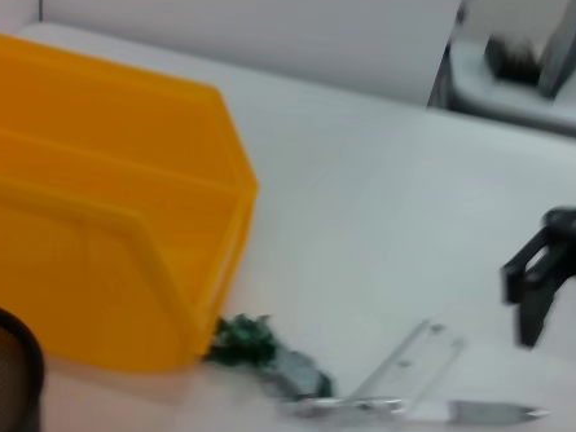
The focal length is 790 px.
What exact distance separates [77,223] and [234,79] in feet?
1.333

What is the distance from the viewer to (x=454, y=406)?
1.434 ft

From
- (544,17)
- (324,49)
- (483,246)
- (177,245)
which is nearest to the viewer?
(177,245)

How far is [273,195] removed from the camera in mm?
588

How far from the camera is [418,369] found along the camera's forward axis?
0.467 metres

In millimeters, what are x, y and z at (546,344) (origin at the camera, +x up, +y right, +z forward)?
(-81, 162, 507)

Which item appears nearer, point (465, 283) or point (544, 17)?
point (465, 283)

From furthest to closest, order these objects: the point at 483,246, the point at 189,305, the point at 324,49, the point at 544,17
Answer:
the point at 544,17
the point at 324,49
the point at 483,246
the point at 189,305

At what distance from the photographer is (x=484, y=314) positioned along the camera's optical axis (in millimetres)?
519

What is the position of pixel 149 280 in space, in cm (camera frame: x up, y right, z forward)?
(-3.0, -6.5, 36.8)

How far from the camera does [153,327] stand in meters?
0.389

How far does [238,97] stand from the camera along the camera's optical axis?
707 millimetres

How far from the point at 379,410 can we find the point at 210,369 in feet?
0.312

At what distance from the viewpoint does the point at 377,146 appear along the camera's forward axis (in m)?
0.677

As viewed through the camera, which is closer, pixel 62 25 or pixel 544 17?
pixel 62 25

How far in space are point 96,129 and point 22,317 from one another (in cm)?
12.8

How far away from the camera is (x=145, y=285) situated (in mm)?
370

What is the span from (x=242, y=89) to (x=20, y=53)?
0.290m

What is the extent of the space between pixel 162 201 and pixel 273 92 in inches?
10.68

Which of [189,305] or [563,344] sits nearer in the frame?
[189,305]

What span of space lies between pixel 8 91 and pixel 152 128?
0.294 ft

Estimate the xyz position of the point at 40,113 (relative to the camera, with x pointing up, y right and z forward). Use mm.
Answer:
(62, -150, 473)

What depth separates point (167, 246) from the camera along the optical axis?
49.9 centimetres
